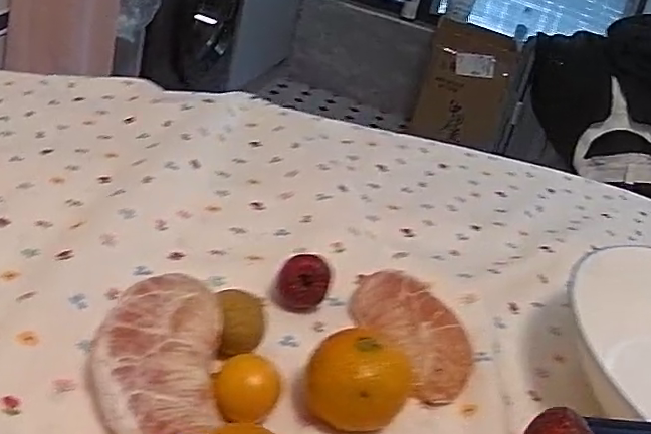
Input: Range to the small orange fruit at (358,381) (metres)?
Output: 0.257
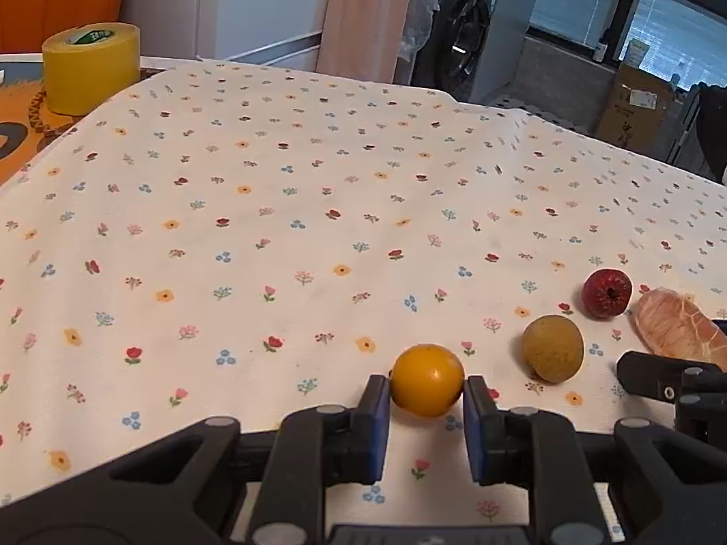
Input: Range to the brownish fruit at (553,349) (metres)?
Output: 0.193
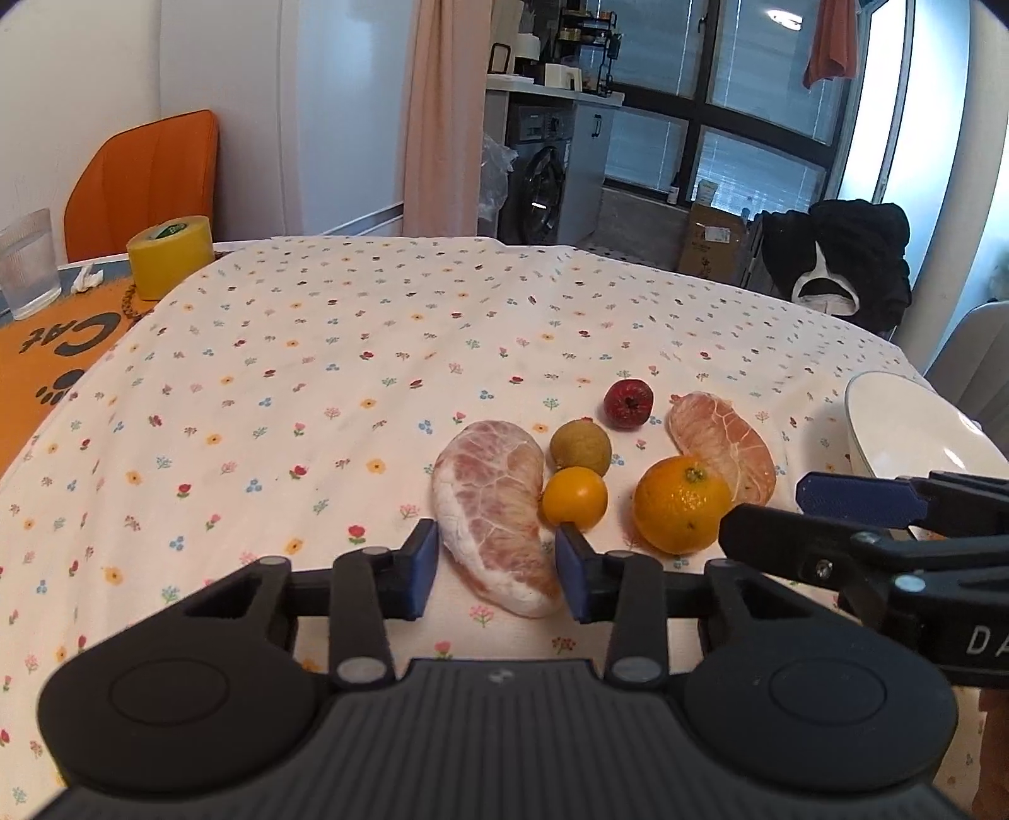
Input: Range to the small orange fruit at (681,499) (metres)?
Output: 0.159
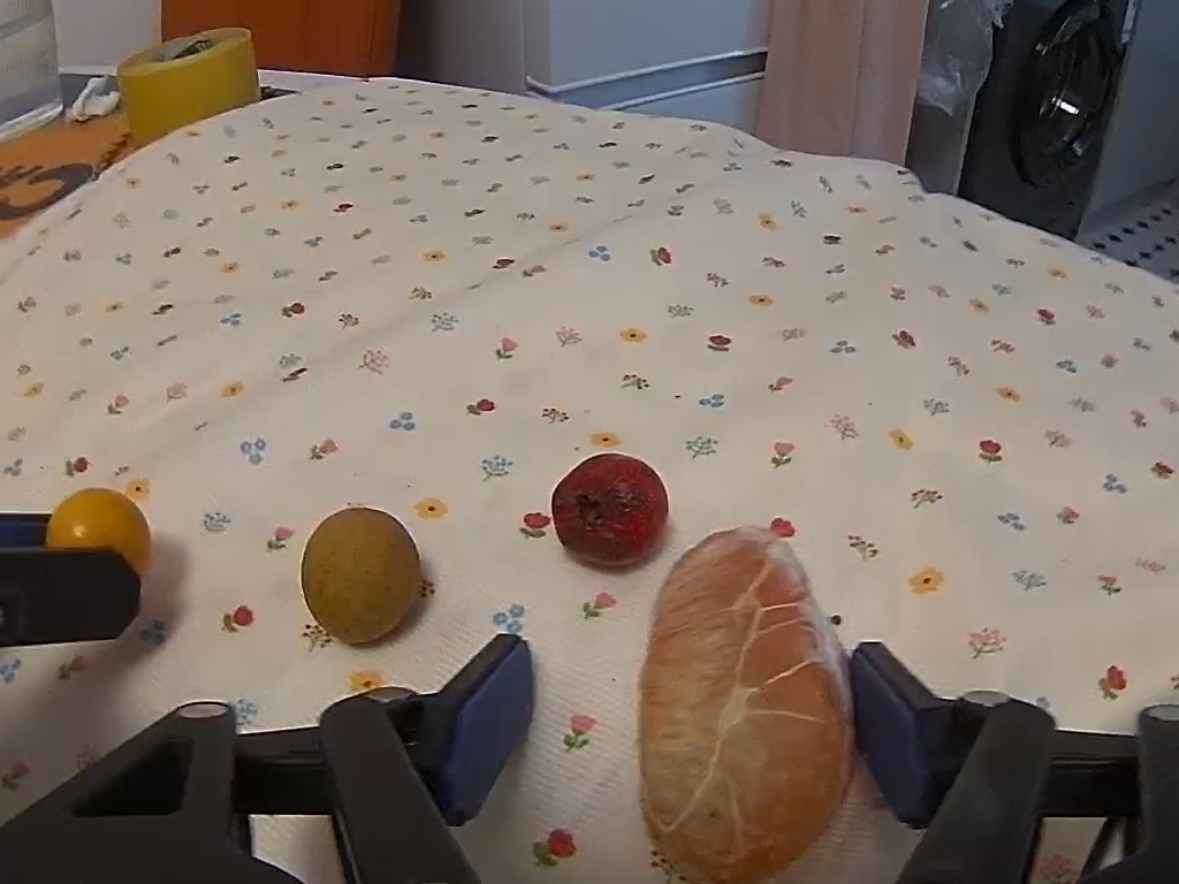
Input: Range to the dark red fruit at (610,501) (metres)?
Output: 0.178
